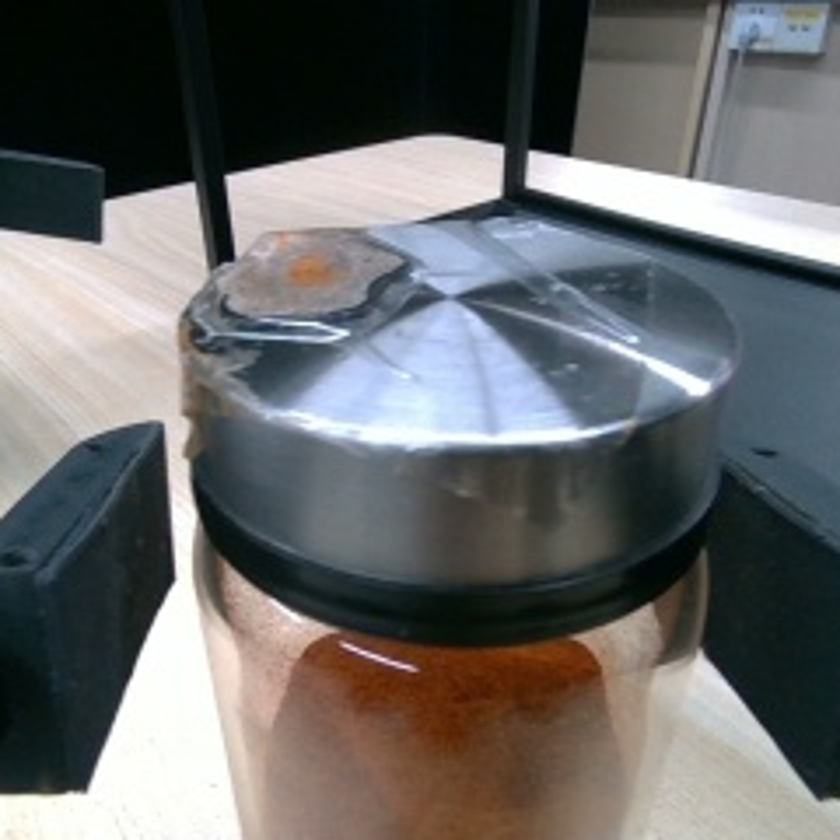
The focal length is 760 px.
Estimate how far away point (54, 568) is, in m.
0.067
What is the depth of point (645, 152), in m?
1.746
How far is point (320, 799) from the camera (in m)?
0.077
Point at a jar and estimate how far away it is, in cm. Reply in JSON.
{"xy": [456, 376], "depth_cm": 6.7}
